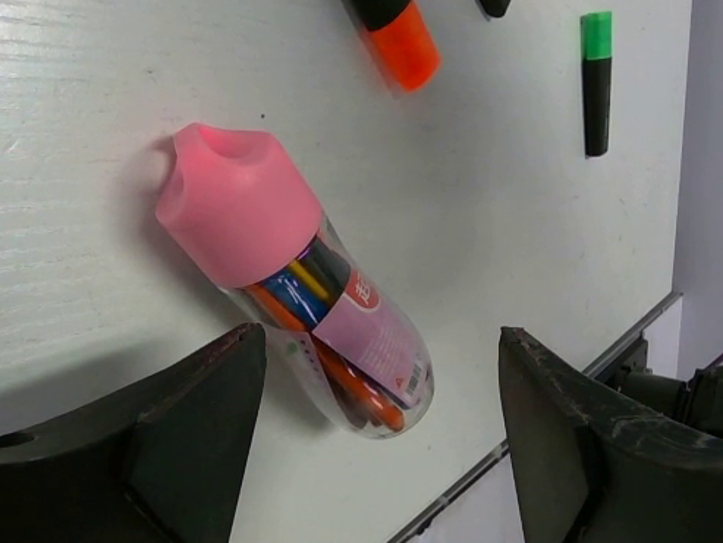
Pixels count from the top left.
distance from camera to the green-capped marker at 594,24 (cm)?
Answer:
approx. 41.4 cm
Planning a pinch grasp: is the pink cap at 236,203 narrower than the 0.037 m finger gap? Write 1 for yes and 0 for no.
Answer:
0
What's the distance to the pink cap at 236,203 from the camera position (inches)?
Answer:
approx. 6.2 in
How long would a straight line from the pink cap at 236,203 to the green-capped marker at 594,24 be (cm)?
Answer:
approx. 35.7 cm
